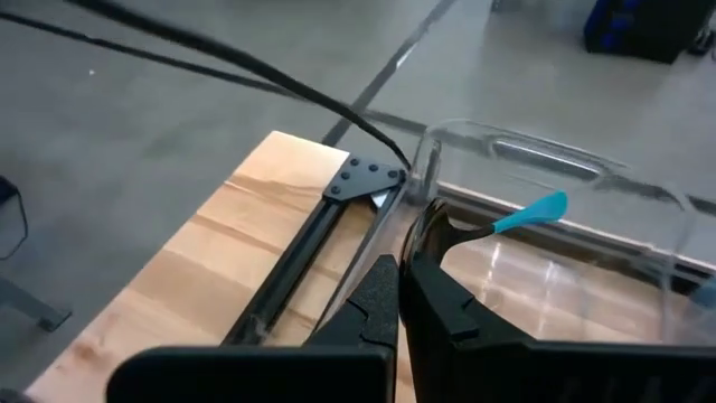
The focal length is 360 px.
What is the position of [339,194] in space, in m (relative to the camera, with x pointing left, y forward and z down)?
(0.020, 0.335, -0.010)

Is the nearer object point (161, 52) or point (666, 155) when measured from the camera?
point (666, 155)

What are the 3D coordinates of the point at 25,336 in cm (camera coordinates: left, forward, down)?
(101.7, 108.6, 39.7)

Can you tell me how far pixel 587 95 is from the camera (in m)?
1.809

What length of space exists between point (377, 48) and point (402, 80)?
36.3cm

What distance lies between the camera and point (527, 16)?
2.379m

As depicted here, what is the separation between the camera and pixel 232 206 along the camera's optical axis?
1.163ft

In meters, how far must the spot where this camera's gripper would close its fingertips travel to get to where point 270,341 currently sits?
0.202

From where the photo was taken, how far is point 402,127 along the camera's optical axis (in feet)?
5.607

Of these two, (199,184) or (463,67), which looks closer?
(199,184)

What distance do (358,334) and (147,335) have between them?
0.934ft

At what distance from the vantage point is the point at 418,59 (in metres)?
2.085

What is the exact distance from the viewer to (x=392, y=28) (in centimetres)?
233.6

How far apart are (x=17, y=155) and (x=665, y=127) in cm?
294.9

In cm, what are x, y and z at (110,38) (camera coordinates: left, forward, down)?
(161.1, 229.8, -106.9)

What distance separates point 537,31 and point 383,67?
1048 mm

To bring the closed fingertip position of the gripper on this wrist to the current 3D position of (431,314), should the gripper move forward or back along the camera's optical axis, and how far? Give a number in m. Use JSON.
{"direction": "back", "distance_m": 0.040}

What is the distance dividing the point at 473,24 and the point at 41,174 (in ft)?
8.150

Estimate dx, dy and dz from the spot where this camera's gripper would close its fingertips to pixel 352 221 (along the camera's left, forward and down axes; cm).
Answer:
(1.8, 23.1, -0.4)

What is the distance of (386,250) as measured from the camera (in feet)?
1.053

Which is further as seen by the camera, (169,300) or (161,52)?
(161,52)

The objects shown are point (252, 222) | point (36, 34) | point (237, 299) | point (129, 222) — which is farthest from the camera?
point (36, 34)

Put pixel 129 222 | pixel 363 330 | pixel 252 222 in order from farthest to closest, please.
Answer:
pixel 129 222, pixel 252 222, pixel 363 330

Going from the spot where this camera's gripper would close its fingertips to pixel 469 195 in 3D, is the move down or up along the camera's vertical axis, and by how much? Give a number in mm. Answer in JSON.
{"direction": "up", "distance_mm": 28}

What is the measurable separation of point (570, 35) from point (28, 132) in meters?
3.007

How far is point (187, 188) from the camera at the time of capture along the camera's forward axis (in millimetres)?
1451

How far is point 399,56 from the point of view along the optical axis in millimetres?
2109
